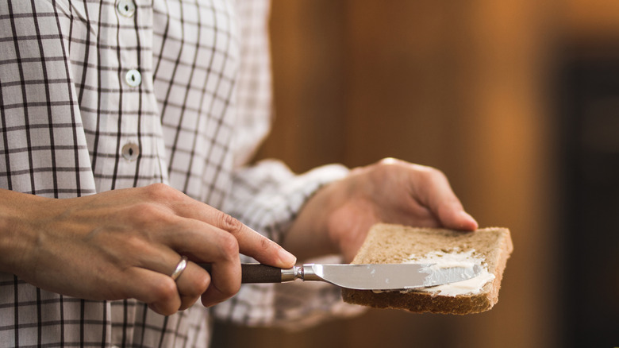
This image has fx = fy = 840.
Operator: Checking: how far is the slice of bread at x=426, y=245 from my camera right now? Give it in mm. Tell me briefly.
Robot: The slice of bread at x=426, y=245 sits about 548 mm away.
